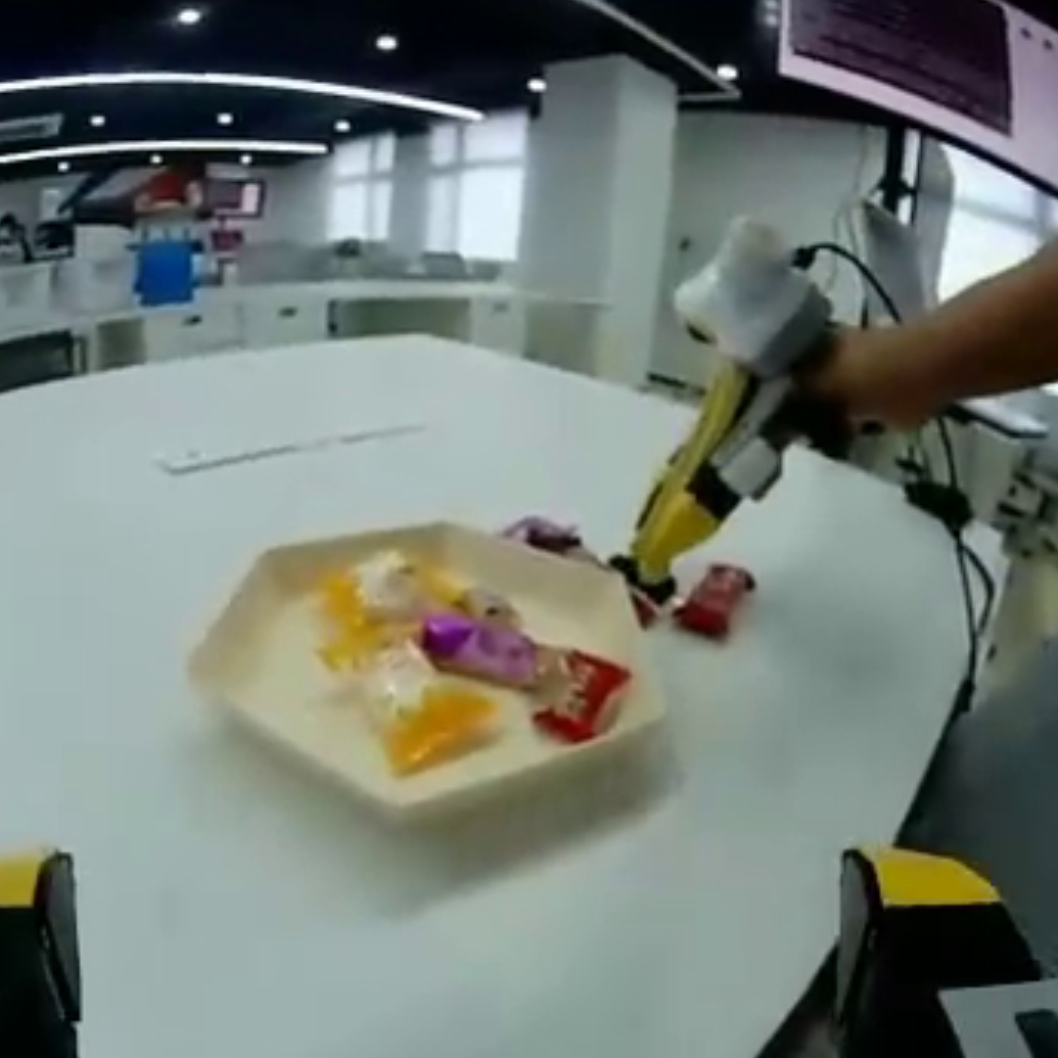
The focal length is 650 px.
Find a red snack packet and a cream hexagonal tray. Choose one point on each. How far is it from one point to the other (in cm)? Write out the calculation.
Red snack packet: pixel (575, 713), depth ≈ 27.6 cm
Cream hexagonal tray: pixel (256, 660), depth ≈ 30.3 cm
Gap across the image ≈ 14.9 cm
Depth gap = 30.3 − 27.6 = 2.7 cm
Distance = √(gap across the image² + depth gap²) = √(14.9² + 2.7²) = 15.1 cm
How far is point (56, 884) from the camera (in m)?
0.091
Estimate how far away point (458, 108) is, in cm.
474.3
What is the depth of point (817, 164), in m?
3.217
